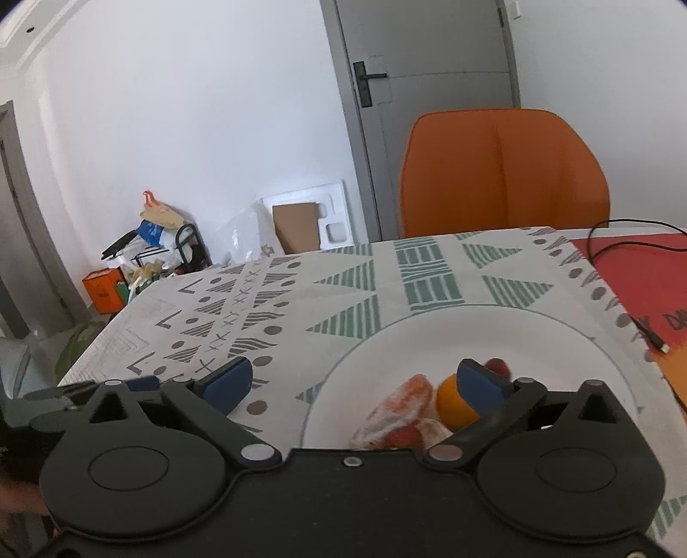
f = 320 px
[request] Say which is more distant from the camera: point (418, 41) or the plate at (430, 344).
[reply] Point (418, 41)
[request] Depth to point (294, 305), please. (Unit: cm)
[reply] 34.7 centimetres
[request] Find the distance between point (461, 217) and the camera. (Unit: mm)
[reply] 597 millimetres
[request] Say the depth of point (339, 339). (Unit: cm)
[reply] 28.6 centimetres
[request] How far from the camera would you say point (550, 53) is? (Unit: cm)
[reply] 81.9 centimetres
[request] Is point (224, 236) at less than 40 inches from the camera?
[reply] No
